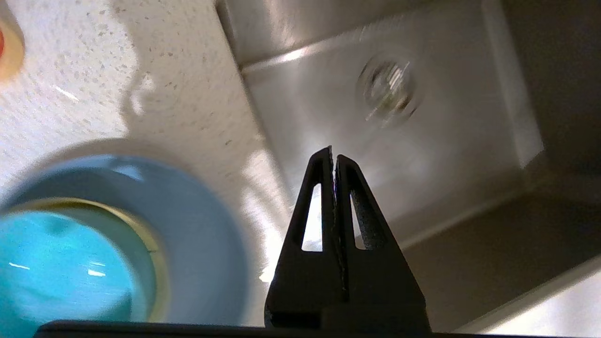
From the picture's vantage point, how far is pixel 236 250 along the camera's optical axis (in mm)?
261

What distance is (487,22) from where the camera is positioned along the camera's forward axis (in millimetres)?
566

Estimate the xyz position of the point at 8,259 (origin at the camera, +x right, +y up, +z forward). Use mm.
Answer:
(-207, -61, 214)

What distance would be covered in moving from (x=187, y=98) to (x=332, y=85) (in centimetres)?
29.8

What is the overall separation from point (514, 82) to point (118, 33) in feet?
2.10

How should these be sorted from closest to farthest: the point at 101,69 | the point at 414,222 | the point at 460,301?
1. the point at 101,69
2. the point at 460,301
3. the point at 414,222

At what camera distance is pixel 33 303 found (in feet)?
0.72

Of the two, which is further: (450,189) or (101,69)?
(450,189)

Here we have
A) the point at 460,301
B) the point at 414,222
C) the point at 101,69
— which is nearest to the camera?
the point at 101,69

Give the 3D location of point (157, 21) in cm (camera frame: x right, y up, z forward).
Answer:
(-12.3, 12.9, 25.8)

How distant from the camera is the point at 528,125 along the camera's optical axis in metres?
0.57

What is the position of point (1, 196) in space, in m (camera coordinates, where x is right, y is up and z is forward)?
(-0.227, -0.018, 0.228)

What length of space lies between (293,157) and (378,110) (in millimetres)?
173

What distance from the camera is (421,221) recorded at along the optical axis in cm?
54.9

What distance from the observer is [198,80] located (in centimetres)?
26.5

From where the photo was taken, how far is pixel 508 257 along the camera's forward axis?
1.424 ft

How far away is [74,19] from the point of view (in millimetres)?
244

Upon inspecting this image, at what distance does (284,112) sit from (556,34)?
455mm

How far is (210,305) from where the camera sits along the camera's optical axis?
0.26 meters

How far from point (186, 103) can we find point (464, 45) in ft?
1.73

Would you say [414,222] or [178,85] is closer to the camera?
[178,85]

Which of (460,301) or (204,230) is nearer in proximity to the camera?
(204,230)

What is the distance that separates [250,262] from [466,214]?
46.2 cm
